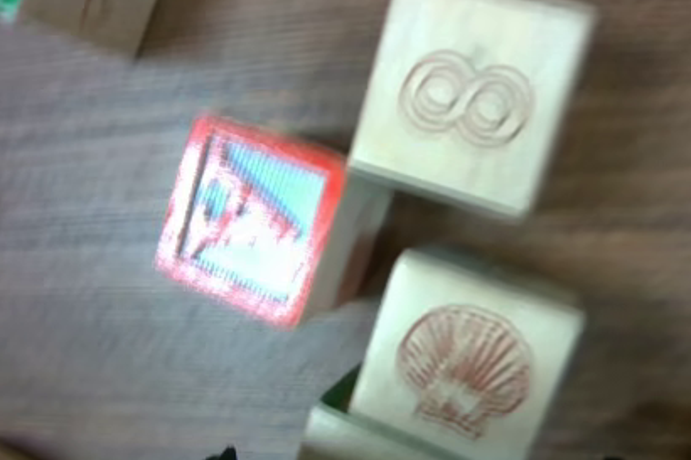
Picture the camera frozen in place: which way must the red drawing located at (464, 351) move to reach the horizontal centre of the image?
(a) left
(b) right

(a)

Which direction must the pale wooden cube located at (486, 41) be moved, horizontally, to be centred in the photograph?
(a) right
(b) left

(b)

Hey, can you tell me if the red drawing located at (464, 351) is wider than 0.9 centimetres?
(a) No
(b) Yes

(b)

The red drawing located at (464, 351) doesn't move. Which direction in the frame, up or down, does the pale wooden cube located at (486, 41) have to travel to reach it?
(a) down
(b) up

(a)

